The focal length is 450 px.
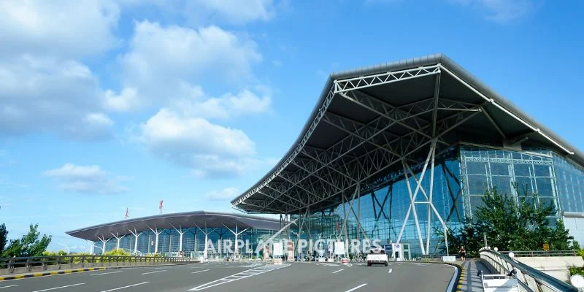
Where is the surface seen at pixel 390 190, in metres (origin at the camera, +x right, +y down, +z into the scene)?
(14.63, 6.53, 66.56)

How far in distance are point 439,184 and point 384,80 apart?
69.9 ft

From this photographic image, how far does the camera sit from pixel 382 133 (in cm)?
5241

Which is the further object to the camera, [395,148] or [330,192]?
[330,192]

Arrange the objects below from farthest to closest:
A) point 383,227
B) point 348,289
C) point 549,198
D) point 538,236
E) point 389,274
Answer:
point 383,227
point 549,198
point 538,236
point 389,274
point 348,289

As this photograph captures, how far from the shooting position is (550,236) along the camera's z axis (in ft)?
135

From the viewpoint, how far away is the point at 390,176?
219 feet

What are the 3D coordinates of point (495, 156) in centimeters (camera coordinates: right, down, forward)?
(2277, 119, 5041)

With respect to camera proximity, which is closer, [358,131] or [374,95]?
[374,95]

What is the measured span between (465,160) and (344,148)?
15613mm

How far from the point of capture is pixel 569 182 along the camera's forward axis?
53312mm

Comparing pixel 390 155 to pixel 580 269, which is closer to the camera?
pixel 580 269

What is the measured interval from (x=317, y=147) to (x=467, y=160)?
62.5 ft

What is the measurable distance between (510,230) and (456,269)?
1942cm

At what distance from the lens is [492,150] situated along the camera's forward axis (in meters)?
50.6

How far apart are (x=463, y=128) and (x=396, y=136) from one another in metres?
7.52

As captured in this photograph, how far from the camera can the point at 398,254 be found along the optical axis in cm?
6112

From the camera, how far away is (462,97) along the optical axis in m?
40.8

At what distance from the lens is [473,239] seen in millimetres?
45250

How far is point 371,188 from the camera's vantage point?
7212 cm

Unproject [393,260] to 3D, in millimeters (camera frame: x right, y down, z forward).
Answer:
(12260, 13842, 54188)

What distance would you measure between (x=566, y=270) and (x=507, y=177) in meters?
17.5

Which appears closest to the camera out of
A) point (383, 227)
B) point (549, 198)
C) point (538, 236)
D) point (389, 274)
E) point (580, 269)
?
point (389, 274)
